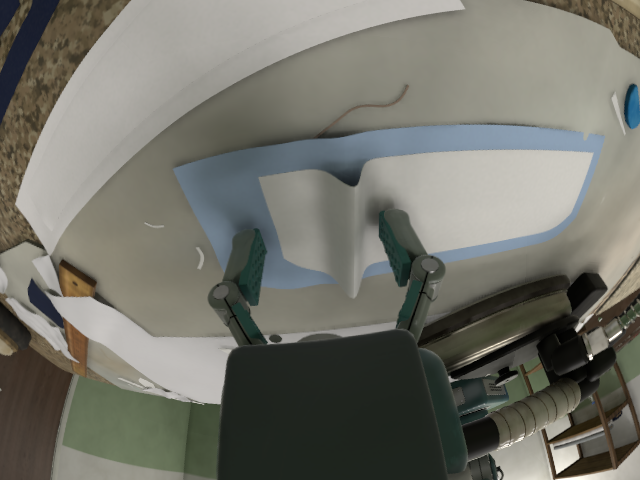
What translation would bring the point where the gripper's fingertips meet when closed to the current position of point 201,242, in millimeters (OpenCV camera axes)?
(-66, 2, 14)

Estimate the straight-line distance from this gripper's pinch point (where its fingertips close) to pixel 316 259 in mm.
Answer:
25

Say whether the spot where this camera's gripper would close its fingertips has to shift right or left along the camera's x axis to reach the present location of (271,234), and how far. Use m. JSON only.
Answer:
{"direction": "left", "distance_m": 0.025}

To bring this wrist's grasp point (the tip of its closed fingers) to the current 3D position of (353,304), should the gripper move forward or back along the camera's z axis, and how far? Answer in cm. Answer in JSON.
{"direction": "forward", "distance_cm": 5.9}

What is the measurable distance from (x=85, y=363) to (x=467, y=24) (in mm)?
588

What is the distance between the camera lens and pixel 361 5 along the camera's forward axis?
65 millimetres

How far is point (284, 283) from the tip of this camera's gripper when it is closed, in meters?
0.048

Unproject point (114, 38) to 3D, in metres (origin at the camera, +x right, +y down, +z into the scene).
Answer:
(-0.086, -0.084, 0.062)

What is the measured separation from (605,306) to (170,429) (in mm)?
3838

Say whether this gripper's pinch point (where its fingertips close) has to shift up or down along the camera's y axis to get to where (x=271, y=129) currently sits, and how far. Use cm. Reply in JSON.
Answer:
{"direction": "up", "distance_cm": 4.4}

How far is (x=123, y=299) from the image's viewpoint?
0.169 meters

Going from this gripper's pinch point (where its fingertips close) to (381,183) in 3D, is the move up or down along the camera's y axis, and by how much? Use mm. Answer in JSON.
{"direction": "up", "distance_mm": 25}

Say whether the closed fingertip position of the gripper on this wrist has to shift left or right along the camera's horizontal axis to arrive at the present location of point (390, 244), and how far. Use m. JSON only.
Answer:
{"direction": "right", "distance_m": 0.029}

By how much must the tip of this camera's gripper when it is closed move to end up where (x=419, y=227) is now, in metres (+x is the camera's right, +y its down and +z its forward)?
(0.053, -0.006, 0.013)

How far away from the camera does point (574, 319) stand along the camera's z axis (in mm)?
158

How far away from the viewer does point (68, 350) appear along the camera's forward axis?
0.839ft

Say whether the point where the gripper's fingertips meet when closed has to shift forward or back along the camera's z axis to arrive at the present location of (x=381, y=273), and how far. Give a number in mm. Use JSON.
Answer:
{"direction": "forward", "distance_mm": 37}

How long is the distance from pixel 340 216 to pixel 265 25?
0.264 ft

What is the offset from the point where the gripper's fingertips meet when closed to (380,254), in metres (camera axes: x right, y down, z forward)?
(0.033, 0.009, 0.025)

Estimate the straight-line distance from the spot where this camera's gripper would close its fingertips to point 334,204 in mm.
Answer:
19
